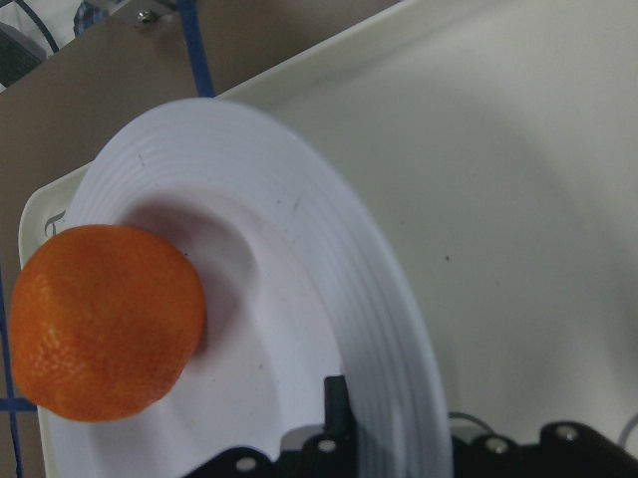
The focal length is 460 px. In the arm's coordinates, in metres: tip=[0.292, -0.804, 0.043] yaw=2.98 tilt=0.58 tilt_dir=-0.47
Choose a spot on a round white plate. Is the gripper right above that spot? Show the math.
Round white plate: at (226, 188)
Where the gripper would land: (392, 388)
Error right in the image ≈ -0.022 m
Error up in the image ≈ 0.073 m
Image right, in the arm's axes = (cos(yaw), sin(yaw)) = (cos(2.98), sin(2.98)) = (-0.987, 0.161)
Image up, in the arm's axes = (-sin(yaw), cos(yaw)) = (-0.161, -0.987)
Move = error right · image right + error up · image up = -0.022 · (-0.987, 0.161) + 0.073 · (-0.161, -0.987) = (0.010, -0.076) m
Goal = tip + move = (0.292, -0.804) + (0.010, -0.076) = (0.302, -0.880) m
Length of the move = √(0.010² + (-0.076)²) = 0.077 m
Lined up (within 0.02 m)? 0.077 ≥ 0.02, so no
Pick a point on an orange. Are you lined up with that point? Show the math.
Orange: at (107, 314)
Where the gripper would land: (392, 388)
Error right in the image ≈ -0.067 m
Error up in the image ≈ 0.035 m
Image right, in the arm's axes = (cos(yaw), sin(yaw)) = (cos(2.98), sin(2.98)) = (-0.987, 0.161)
Image up, in the arm's axes = (-sin(yaw), cos(yaw)) = (-0.161, -0.987)
Move = error right · image right + error up · image up = -0.067 · (-0.987, 0.161) + 0.035 · (-0.161, -0.987) = (0.060, -0.045) m
Goal = tip + move = (0.292, -0.804) + (0.060, -0.045) = (0.352, -0.849) m
Length of the move = √(0.060² + (-0.045)²) = 0.075 m
Lined up (within 0.02 m)? 0.075 ≥ 0.02, so no
